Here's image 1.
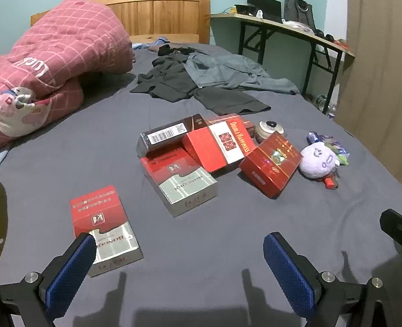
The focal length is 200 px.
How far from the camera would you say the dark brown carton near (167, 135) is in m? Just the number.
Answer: 0.245
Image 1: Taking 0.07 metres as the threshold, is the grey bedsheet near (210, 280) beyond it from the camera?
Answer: yep
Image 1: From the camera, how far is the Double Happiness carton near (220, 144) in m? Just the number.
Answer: 0.252
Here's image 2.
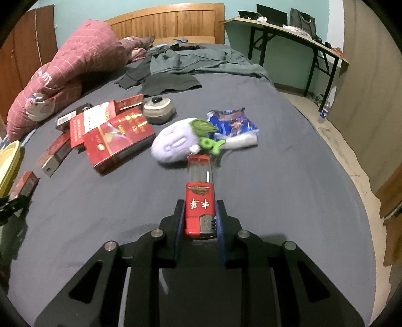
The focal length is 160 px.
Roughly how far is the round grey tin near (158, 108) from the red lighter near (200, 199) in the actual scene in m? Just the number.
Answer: 0.158
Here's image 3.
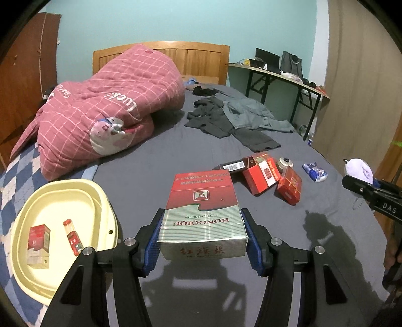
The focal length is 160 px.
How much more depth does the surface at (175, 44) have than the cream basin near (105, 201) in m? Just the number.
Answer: 0.921
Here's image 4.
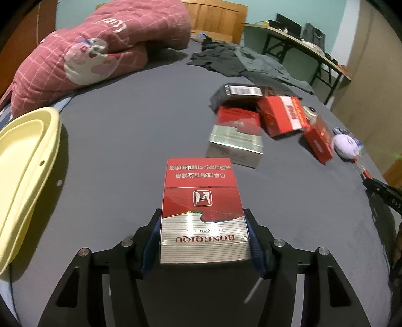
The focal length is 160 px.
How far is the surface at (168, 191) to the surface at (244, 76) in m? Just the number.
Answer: 0.404
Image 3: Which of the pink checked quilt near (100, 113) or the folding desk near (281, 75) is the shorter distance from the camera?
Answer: pink checked quilt
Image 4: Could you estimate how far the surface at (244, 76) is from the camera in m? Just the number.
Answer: 0.382
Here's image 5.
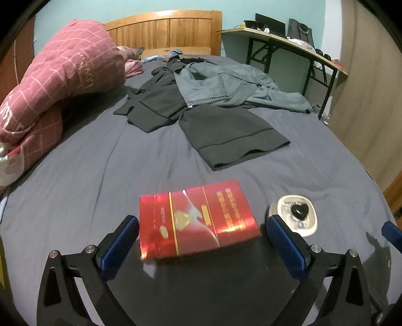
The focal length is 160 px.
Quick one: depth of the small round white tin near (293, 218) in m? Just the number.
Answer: 0.104
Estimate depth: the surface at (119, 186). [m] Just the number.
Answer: 0.158
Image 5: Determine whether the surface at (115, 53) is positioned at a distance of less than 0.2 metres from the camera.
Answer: nope
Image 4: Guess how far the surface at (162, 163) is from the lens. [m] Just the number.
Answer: 0.158
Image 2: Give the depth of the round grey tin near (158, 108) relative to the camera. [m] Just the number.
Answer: 0.213
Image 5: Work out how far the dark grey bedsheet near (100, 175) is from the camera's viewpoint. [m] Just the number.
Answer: 0.168
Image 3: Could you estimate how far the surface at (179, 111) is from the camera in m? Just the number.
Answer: 0.689
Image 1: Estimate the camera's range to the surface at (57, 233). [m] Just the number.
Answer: 0.173
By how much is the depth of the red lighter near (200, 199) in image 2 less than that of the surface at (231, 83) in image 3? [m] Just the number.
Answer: 1.432
